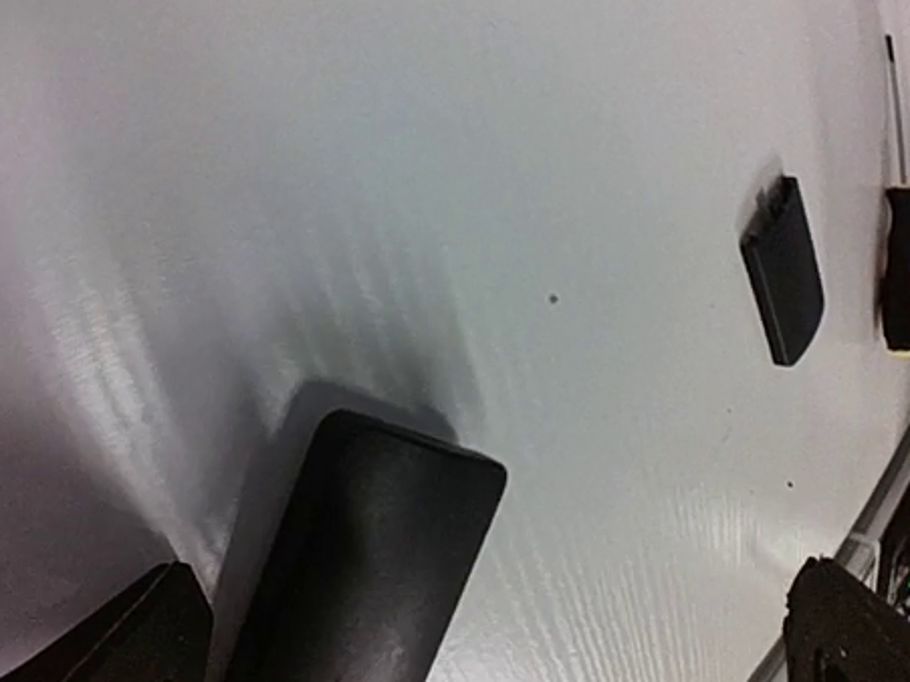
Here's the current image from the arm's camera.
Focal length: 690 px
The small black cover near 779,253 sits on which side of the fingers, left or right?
Right, no doubt.
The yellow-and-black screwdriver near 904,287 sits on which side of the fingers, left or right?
Right, no doubt.
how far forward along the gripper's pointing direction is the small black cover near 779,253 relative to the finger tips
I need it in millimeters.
128 millimeters along the approach axis.
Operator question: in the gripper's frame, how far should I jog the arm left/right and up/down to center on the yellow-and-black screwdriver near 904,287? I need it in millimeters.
Go 198 millimeters right and 48 millimeters down.
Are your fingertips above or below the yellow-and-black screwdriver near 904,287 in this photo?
In the photo, the fingertips are below the yellow-and-black screwdriver near 904,287.
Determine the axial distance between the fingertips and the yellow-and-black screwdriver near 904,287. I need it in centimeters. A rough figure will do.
It's 20 centimeters.
